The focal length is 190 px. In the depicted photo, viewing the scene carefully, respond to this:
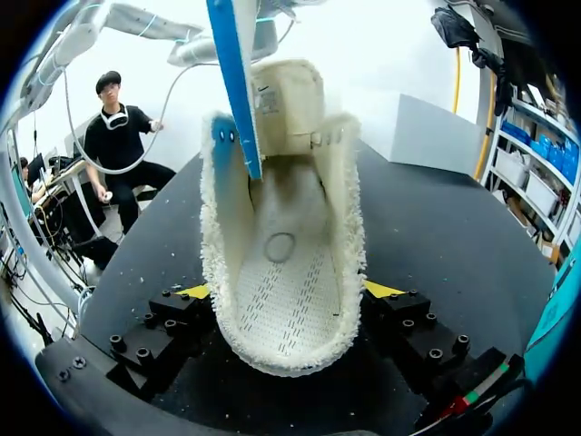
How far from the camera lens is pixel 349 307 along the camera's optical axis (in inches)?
2.59

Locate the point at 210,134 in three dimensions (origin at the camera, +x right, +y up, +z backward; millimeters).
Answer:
(-42, 42, -87)

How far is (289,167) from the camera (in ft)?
0.630

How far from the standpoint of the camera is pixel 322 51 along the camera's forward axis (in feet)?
3.262

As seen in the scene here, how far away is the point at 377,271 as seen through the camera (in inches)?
5.23

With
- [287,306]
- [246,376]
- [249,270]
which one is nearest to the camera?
[246,376]

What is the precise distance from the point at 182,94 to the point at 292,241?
1.631m

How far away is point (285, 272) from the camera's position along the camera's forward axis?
0.417 ft

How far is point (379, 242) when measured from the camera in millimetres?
158

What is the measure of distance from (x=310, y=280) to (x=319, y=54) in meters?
1.515

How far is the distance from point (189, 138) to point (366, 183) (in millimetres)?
1616

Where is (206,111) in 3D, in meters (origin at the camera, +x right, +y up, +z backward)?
(-0.665, 0.825, -1.256)

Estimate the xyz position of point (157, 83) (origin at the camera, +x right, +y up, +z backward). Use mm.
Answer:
(-1079, 1074, -991)

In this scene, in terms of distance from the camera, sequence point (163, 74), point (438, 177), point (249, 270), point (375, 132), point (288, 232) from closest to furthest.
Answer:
point (249, 270), point (288, 232), point (438, 177), point (375, 132), point (163, 74)

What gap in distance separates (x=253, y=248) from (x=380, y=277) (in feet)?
0.327

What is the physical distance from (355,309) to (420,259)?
0.117 metres

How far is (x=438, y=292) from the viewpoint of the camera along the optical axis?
0.357 ft

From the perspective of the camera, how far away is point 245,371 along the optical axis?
0.076 m

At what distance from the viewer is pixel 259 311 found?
4.08 inches

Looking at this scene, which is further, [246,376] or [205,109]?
[205,109]

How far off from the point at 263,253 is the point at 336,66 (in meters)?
1.473

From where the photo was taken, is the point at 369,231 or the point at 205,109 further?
the point at 205,109

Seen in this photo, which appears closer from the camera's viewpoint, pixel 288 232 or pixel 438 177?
pixel 288 232
